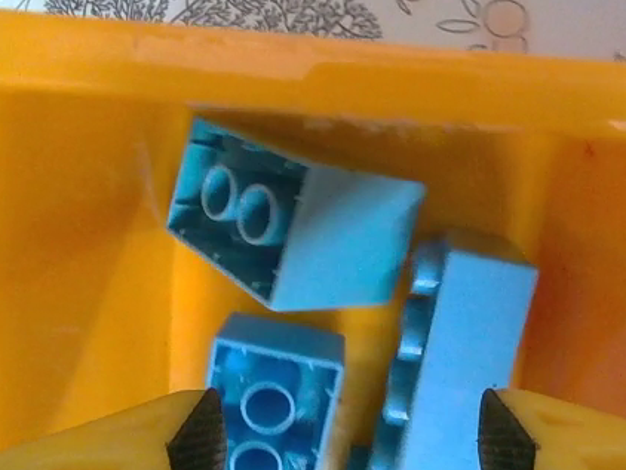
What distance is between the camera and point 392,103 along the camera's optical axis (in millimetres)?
76

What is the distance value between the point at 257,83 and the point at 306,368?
83mm

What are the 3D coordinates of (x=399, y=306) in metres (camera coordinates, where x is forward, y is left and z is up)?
(0.157, -0.024, -0.019)

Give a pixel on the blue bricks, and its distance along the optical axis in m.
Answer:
(292,227), 0.117 m

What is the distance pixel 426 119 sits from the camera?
76 millimetres

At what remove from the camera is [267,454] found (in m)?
0.146

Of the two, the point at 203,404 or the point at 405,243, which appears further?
the point at 405,243

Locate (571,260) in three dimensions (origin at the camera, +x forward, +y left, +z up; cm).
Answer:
(13.1, -6.0, -0.6)

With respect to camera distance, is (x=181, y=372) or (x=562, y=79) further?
(x=181, y=372)

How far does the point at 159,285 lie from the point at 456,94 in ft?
0.341

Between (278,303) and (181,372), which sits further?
(181,372)

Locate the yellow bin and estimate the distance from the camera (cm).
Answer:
(85, 57), 7.7 cm

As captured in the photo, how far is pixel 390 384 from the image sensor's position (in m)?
0.135

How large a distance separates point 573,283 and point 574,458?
7.0 centimetres

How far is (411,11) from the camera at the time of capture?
5.66 inches

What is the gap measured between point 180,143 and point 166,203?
0.63 inches

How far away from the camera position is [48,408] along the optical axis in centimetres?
10.6

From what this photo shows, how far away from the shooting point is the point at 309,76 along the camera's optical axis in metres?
0.076

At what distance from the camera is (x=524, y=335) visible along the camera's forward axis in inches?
6.02
